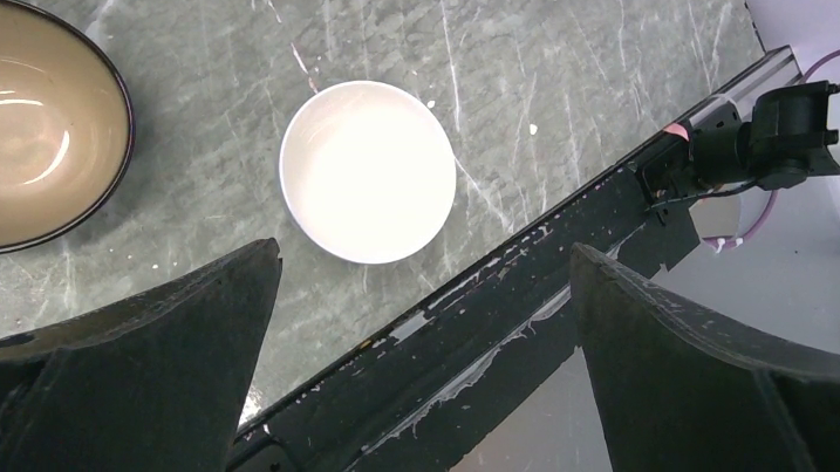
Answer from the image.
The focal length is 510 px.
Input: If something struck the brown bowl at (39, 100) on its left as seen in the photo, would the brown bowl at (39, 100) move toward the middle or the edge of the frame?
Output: the middle
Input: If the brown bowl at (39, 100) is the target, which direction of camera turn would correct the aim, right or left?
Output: left
